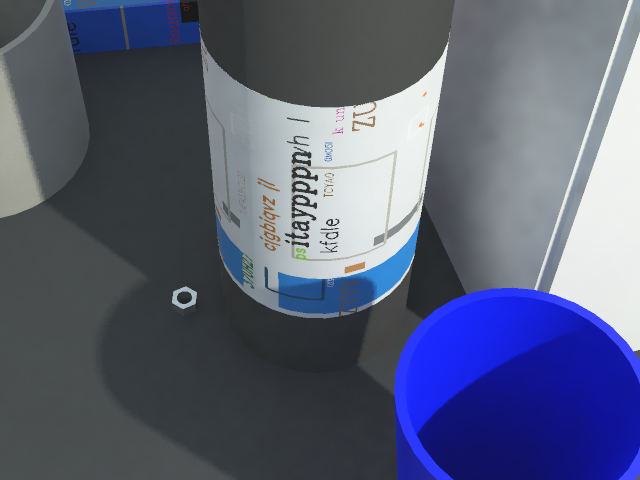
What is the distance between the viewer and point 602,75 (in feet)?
0.963

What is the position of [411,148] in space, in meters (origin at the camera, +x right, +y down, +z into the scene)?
(0.028, -0.028, 0.335)

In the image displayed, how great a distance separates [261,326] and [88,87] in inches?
6.83

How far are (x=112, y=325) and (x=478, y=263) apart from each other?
14.9cm

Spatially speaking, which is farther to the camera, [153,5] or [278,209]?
[153,5]

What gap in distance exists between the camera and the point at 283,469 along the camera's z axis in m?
0.399

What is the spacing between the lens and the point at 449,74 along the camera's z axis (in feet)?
1.339

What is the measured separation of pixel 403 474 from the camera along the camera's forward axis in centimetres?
31.4

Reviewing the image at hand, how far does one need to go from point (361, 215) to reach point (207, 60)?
70 millimetres

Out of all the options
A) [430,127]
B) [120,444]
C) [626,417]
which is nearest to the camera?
[626,417]

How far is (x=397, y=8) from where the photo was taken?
0.281 meters

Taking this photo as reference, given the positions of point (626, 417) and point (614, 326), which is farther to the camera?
point (614, 326)

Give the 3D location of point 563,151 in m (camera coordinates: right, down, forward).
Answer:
(0.074, -0.027, 0.328)

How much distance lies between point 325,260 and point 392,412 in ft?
0.272

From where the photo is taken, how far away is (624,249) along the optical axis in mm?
365

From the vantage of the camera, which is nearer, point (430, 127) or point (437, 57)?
point (437, 57)

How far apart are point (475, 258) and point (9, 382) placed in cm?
18.8

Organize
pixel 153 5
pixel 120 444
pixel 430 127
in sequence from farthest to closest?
pixel 153 5, pixel 120 444, pixel 430 127

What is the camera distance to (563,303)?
31.5 cm

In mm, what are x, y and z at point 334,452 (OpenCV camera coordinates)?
(5, 80, 404)

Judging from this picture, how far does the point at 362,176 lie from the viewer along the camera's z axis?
33.1cm

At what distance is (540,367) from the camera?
13.27 inches

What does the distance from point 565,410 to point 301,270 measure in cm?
9.8
